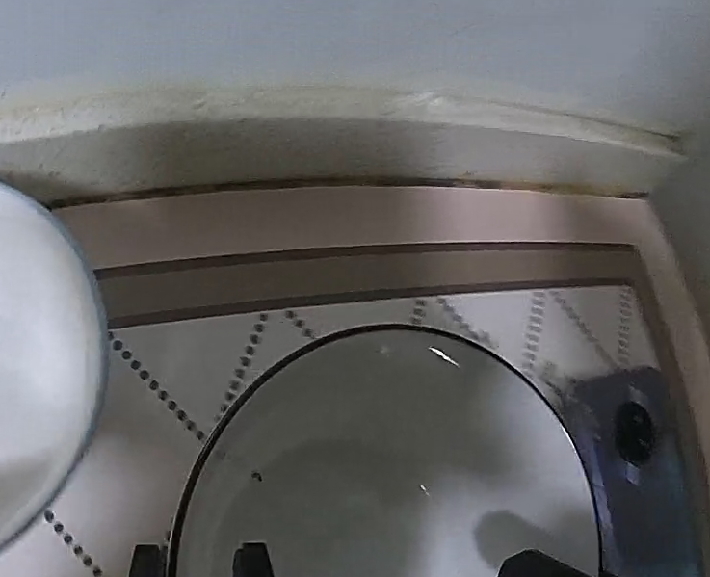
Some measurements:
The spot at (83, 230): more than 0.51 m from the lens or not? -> nope
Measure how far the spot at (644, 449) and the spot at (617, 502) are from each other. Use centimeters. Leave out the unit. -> 3.3
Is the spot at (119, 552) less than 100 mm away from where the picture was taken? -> nope
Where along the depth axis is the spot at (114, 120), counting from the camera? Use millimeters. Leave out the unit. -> 188
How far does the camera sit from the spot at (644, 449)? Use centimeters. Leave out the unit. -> 25.4
